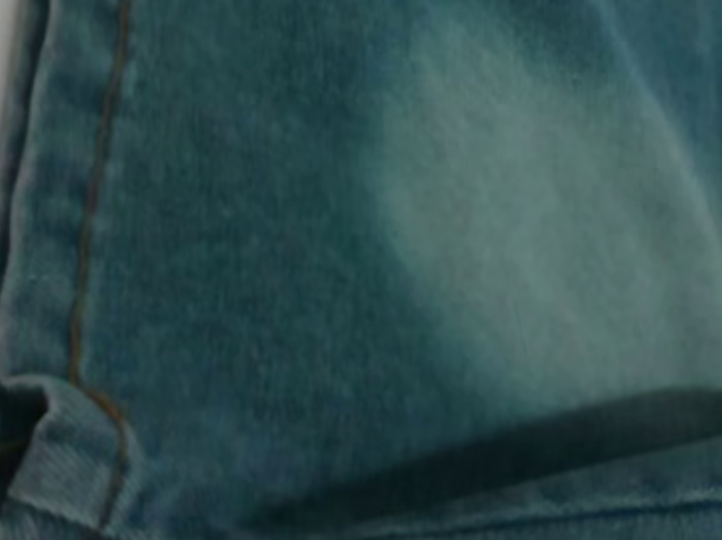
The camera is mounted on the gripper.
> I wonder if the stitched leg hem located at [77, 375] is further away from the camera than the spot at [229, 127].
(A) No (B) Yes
(A)
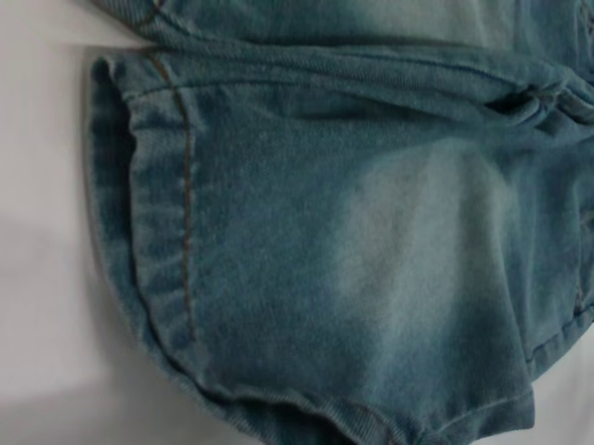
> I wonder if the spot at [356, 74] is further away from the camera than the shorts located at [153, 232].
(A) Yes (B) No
(A)
